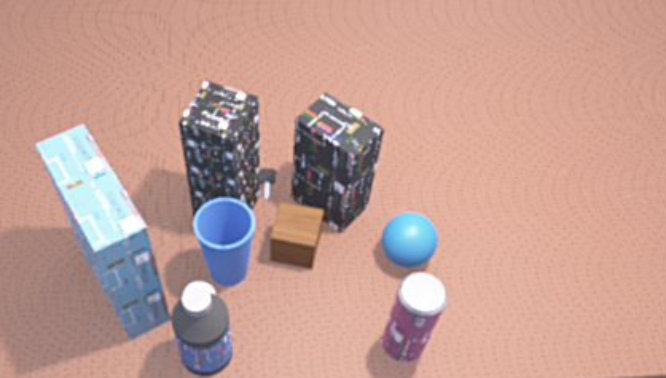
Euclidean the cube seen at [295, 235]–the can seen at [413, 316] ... 20.1 cm
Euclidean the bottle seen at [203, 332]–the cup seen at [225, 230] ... 18.0 cm
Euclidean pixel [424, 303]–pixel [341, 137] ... 22.5 cm
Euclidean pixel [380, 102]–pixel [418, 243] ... 31.1 cm
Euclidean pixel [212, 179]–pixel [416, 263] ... 28.1 cm
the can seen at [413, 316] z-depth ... 73.4 cm
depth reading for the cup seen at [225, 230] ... 86.4 cm
